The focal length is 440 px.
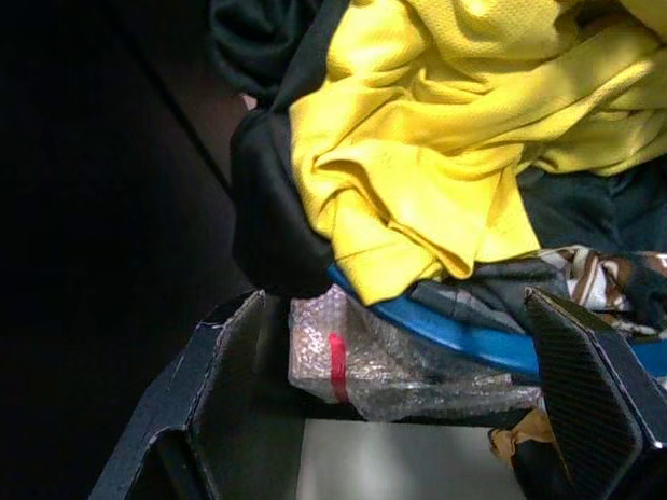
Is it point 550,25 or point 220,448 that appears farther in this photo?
point 550,25

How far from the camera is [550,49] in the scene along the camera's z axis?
0.574 ft

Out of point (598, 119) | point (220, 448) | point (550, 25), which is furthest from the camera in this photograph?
point (598, 119)

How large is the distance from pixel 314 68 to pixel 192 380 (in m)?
0.145

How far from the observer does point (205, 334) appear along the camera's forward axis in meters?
0.087

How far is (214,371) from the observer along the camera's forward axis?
0.079 meters

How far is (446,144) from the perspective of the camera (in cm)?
19.8

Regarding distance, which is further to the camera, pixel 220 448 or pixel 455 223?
pixel 455 223

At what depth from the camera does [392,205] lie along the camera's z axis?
0.176m

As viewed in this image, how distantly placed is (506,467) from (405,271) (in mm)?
587

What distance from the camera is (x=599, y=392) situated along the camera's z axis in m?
0.078

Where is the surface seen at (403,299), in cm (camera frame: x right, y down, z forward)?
(2.9, 2.1, 18.5)

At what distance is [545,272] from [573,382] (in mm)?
111

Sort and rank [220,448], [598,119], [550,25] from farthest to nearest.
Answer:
[598,119]
[550,25]
[220,448]

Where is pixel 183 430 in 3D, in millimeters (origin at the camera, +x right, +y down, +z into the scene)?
(-23, 28, 68)

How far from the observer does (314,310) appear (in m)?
0.497

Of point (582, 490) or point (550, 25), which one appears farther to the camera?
point (550, 25)

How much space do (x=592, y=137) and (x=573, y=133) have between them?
1.0cm

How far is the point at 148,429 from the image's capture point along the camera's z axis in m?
0.067

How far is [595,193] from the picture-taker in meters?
0.219

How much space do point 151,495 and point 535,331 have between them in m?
0.089

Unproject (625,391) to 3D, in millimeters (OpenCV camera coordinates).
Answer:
(49, 24, 73)

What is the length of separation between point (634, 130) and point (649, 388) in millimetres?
179
